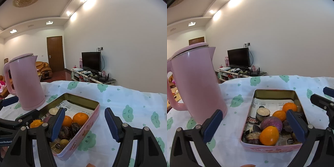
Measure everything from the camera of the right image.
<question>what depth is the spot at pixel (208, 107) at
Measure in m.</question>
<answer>About 0.186 meters from the camera.</answer>
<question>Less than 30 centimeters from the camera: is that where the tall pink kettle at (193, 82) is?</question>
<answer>Yep</answer>
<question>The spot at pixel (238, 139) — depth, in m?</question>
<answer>Depth: 0.158 meters.</answer>
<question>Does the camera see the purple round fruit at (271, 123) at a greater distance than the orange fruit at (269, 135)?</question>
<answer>Yep</answer>
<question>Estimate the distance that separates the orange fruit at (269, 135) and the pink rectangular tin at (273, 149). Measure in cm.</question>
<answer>Around 3.9 centimeters.</answer>
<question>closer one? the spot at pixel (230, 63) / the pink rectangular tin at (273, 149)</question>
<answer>I'd say the pink rectangular tin at (273, 149).</answer>
